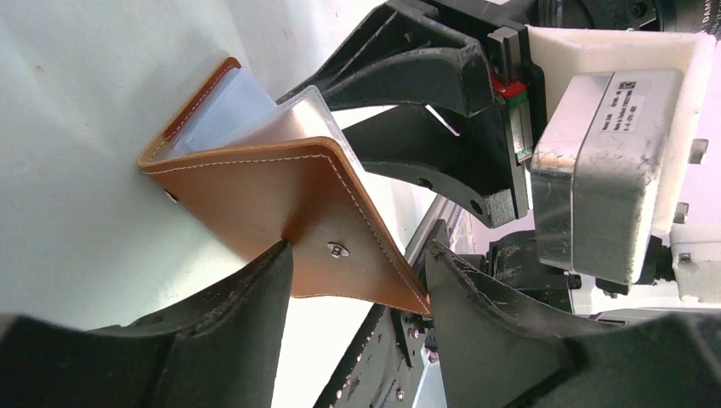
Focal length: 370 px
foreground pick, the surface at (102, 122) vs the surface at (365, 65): The surface at (102, 122)
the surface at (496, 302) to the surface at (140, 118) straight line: 13.5cm
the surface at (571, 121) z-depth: 9.6cm
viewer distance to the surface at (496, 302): 8.3cm
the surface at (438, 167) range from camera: 16.6cm
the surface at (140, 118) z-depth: 13.4cm
